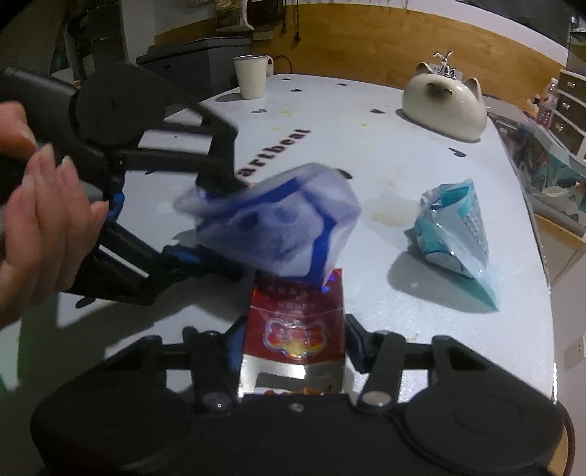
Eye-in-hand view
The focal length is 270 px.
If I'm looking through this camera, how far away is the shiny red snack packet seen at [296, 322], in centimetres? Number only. 12.9
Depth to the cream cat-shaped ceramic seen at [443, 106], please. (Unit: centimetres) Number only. 38.4
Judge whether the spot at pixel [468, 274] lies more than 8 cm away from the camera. Yes
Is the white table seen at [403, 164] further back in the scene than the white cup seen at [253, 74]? No
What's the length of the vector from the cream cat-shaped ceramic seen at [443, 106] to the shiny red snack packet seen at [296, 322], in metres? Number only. 0.469
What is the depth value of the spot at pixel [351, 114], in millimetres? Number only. 467
